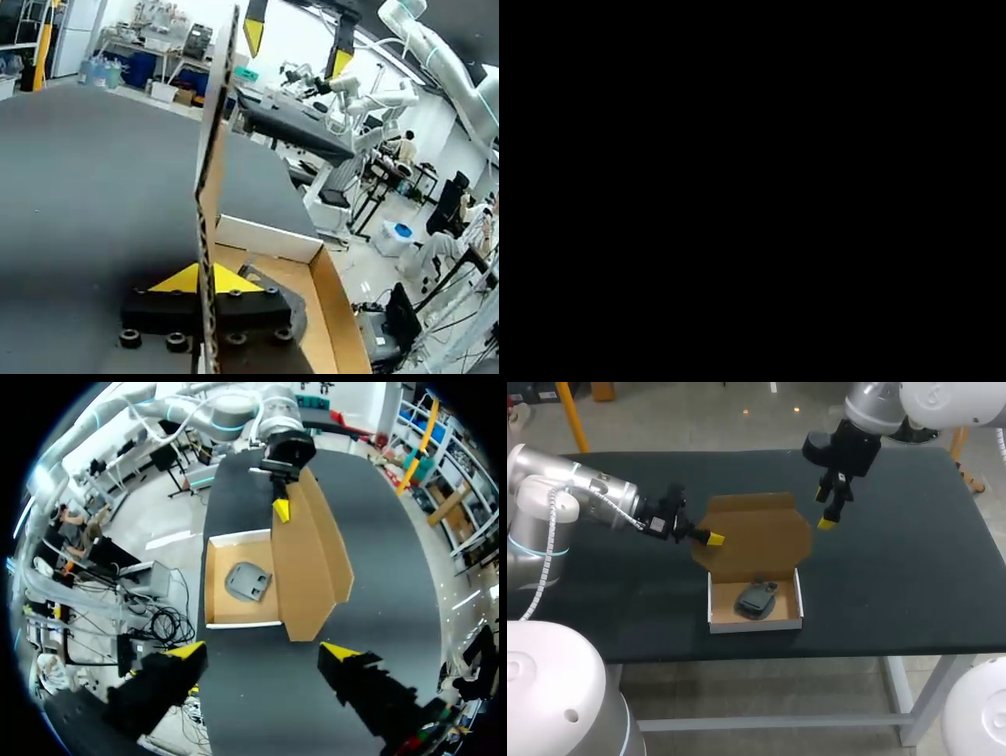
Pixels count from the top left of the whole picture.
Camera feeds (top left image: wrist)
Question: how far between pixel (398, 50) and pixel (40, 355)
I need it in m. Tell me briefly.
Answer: Looks like 6.06 metres.

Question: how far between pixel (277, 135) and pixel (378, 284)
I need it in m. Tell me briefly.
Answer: Looks like 1.48 metres.

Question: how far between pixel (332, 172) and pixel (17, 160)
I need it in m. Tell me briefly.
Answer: Looks like 2.02 metres.

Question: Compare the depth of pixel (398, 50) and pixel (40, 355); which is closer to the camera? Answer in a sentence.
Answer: It's pixel (40, 355).

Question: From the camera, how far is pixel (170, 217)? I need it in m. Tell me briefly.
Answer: 0.29 metres or so.

